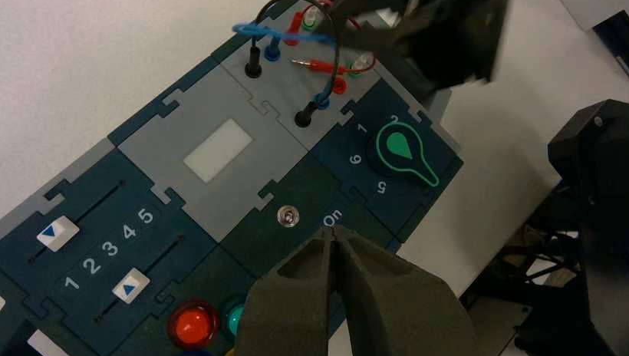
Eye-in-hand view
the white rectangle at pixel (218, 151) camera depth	0.251 meters
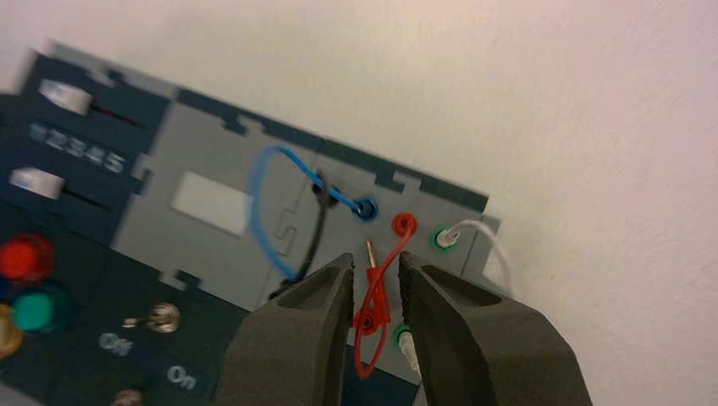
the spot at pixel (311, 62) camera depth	0.308 meters
